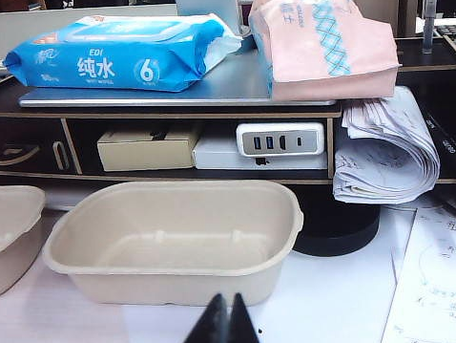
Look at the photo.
Question: The gripper needs to line up with the white power strip; what side-to-side move does that take? Give it in meters. Format: JSON Use signs: + is right.
Answer: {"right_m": 0.01}

Question: Tell me how far the end effector's fingertips are from the beige paper box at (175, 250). Give it in meters. Format: JSON
Answer: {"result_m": 0.30}

Question: What direction, left or right, puts the gripper in line with the pink pack at (329, 36)? Format: JSON
Answer: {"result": "right"}

Question: What about the blue wipes pack at (119, 52), within 0.2 m of the jaw tips? Format: JSON
Answer: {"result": false}

